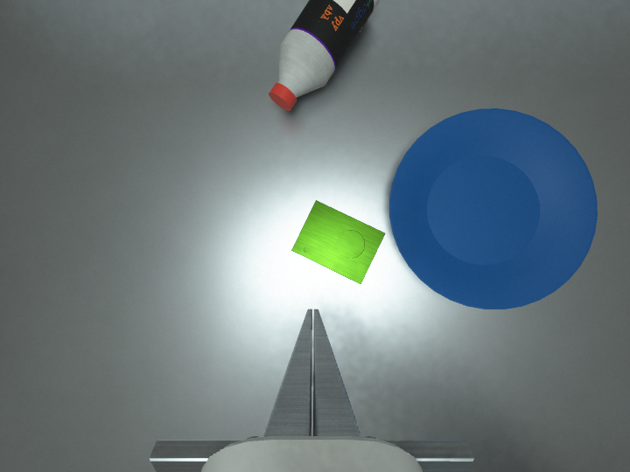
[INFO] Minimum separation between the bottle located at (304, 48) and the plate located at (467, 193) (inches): 5
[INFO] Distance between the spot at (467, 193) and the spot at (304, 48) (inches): 10
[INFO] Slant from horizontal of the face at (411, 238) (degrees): 24
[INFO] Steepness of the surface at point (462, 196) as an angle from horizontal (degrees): 0
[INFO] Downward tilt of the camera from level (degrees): 86
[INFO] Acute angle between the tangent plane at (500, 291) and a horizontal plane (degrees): 24
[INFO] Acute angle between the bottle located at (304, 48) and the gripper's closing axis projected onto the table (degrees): 57
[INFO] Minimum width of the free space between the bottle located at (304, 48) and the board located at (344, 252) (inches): 4
